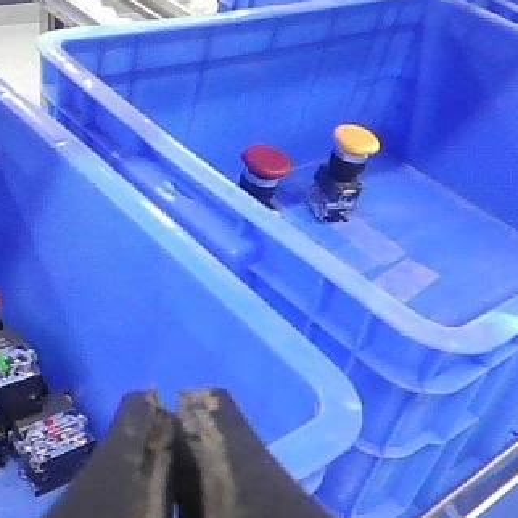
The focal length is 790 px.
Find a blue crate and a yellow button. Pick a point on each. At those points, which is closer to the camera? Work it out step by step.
Blue crate: pixel (451, 335), depth ≈ 32.0 cm
Yellow button: pixel (354, 139), depth ≈ 64.7 cm
Compare the depths: 32.0 < 64.7
Closer: blue crate
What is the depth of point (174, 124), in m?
0.574
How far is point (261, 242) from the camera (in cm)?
36.6
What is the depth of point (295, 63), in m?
0.627
